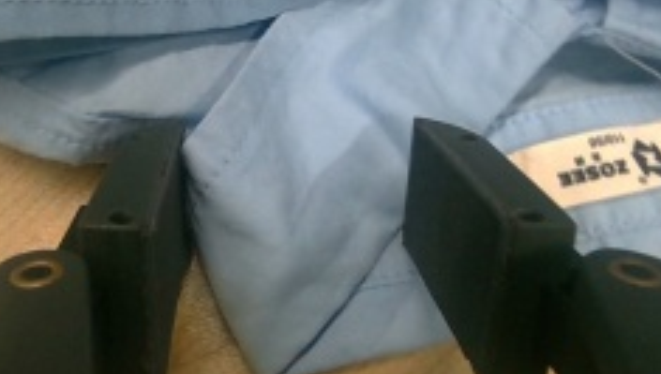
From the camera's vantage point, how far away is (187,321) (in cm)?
9.3

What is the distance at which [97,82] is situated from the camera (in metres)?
0.097

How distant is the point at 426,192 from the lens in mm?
92

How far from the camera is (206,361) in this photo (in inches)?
4.00

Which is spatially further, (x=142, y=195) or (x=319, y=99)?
(x=319, y=99)

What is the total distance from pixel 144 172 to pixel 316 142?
3.1 centimetres

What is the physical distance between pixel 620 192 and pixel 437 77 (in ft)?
0.109

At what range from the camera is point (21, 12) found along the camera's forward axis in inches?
3.49

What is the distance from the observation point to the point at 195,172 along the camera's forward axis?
3.72 inches

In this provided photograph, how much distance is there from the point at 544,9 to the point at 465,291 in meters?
0.059

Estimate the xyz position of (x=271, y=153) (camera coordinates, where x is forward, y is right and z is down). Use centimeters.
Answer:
(9.8, -1.0, -0.5)

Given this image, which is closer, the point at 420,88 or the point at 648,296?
the point at 648,296

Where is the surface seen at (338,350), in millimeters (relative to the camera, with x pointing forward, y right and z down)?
(95, 1, 24)

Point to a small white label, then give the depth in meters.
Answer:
[608,164], 0.104 meters

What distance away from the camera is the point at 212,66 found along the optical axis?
106 mm

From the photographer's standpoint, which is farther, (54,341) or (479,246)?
(479,246)

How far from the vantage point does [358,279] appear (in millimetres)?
96
